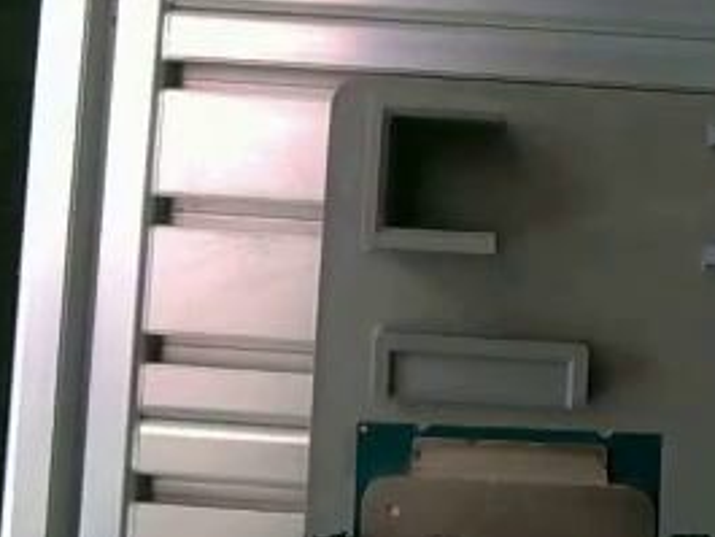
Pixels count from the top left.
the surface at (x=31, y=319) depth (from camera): 0.320 meters.
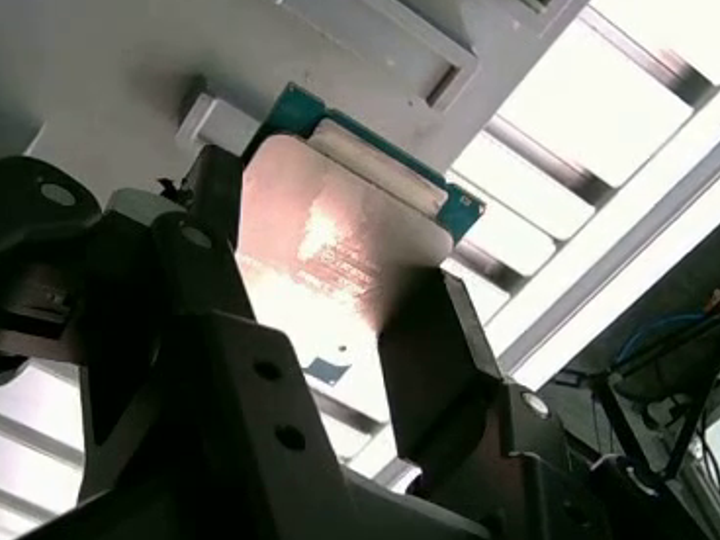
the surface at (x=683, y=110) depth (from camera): 0.242 meters.
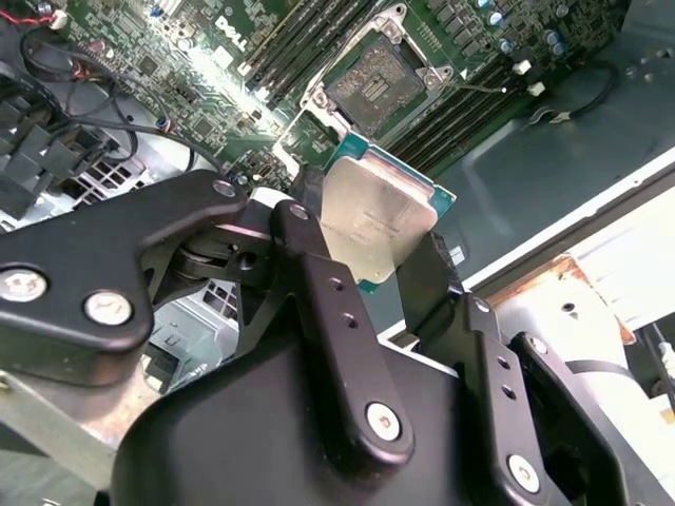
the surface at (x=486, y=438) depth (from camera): 0.071 meters.
